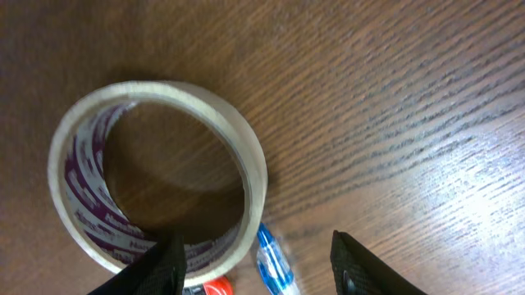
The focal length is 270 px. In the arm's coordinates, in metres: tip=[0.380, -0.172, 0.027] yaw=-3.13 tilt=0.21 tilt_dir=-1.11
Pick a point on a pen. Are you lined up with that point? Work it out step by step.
Pen: at (276, 273)
Going straight down, the gripper lands at: (262, 226)
Error right in the picture: about 0.006 m
Error up in the picture: about -0.035 m
Picture right, in the arm's axes = (cos(yaw), sin(yaw)) = (cos(-3.13), sin(-3.13)) = (-1.000, -0.012)
Picture up, in the arm's axes = (-sin(yaw), cos(yaw)) = (0.012, -1.000)
Move = error right * picture right + error up * picture up = 0.006 * (-1.000, -0.012) + (-0.035) * (0.012, -1.000) = (-0.006, 0.035) m
Goal = tip + move = (0.380, -0.172) + (-0.006, 0.035) = (0.374, -0.137) m
Length of the move = sqrt((-0.006)^2 + 0.035^2) = 0.036 m
Lined up (within 0.02 m)? 0.036 >= 0.02, so no
